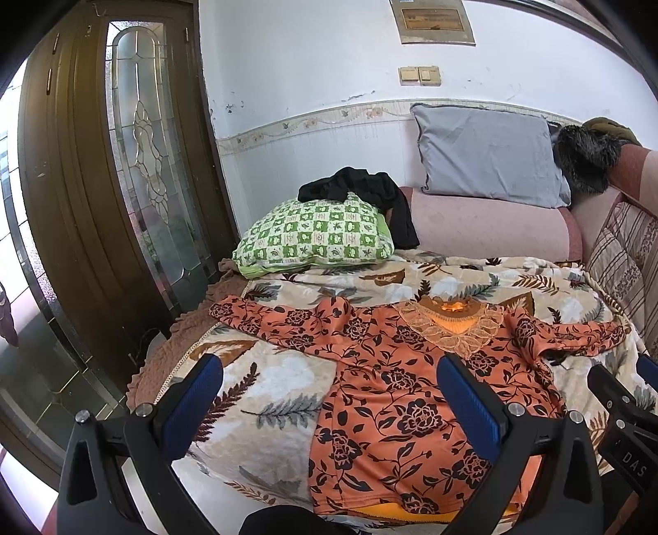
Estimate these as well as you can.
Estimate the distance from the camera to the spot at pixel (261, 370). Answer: 49.5 cm.
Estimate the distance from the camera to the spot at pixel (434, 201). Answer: 82.3 cm.
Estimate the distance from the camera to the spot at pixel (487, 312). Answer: 54.0 cm.
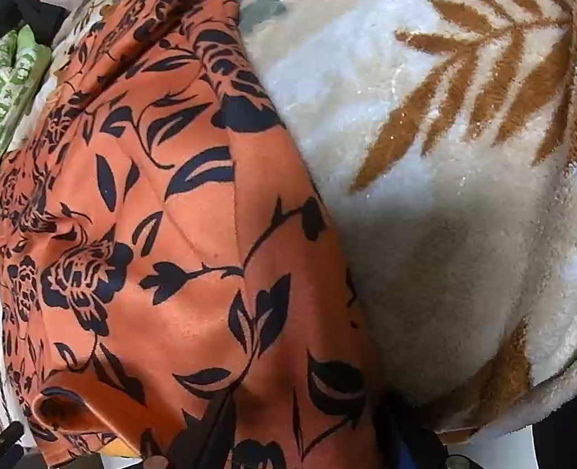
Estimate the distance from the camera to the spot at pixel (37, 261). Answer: 24.7 cm.
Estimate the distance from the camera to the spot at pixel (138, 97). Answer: 15.6 cm.
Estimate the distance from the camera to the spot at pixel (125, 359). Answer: 14.9 cm.
